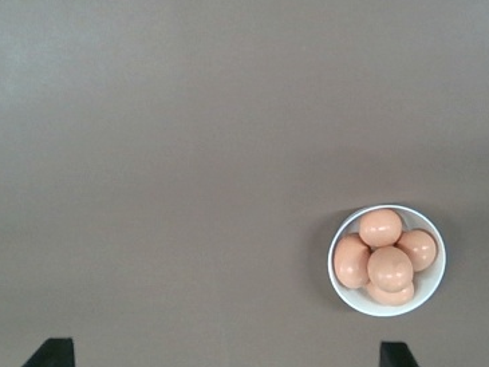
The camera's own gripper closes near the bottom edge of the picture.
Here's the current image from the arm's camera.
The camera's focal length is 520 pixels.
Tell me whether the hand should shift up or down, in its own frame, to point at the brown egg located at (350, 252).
down

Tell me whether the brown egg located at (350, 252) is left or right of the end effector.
right

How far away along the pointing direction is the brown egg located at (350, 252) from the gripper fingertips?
357 millimetres

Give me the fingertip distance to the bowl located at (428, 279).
414 millimetres

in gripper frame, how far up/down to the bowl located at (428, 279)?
down by 101 millimetres

